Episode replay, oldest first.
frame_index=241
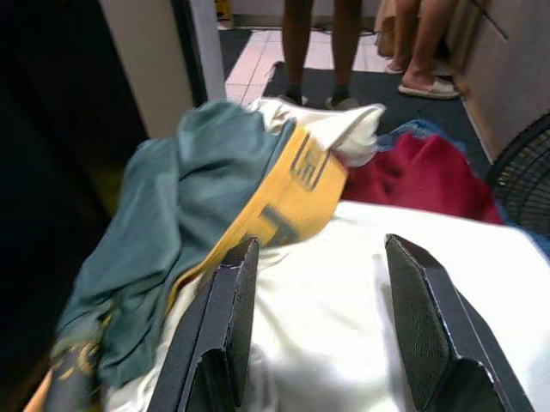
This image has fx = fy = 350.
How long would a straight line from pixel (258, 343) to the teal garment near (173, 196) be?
0.074 m
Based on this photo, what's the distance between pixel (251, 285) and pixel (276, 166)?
0.064 m
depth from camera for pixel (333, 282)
0.119 m
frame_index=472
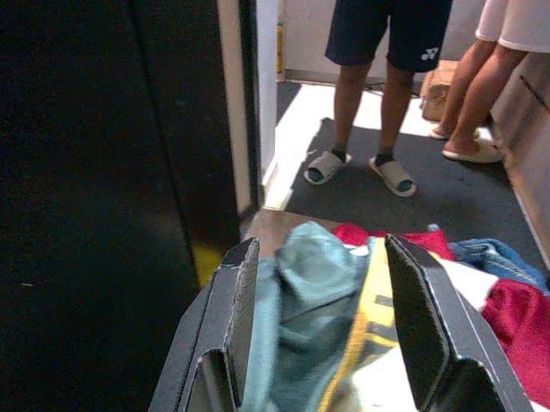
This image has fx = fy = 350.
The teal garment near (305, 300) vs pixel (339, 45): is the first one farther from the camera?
no
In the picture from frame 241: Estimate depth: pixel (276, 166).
0.149 m
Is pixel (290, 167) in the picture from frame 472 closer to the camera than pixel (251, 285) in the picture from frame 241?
no
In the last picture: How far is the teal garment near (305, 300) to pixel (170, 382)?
0.149 m
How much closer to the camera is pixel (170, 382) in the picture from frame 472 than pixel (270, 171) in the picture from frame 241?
0.088 m
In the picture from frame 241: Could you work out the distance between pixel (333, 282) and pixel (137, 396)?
0.070 m
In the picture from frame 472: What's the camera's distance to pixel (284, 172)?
1.401 m
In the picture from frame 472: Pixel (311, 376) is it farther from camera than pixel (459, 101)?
no
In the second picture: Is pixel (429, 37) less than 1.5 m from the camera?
yes
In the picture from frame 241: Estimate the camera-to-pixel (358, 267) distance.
0.124 m
